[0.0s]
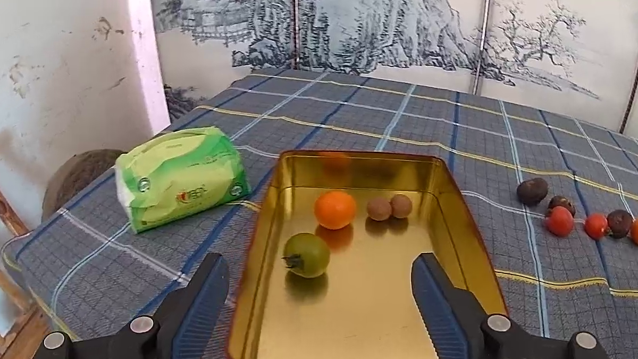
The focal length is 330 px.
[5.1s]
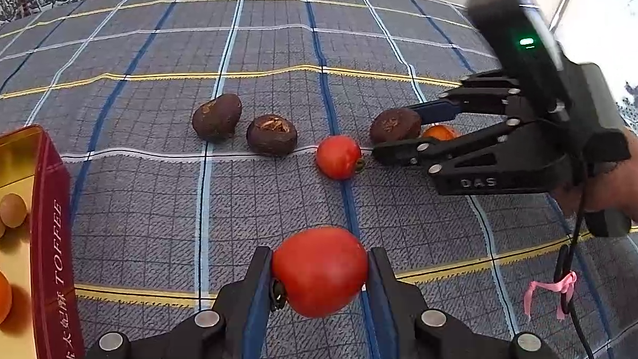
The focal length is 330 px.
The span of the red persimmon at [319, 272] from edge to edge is 3 centimetres.
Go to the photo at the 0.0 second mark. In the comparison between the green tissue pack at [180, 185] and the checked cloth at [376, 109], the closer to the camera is the green tissue pack.
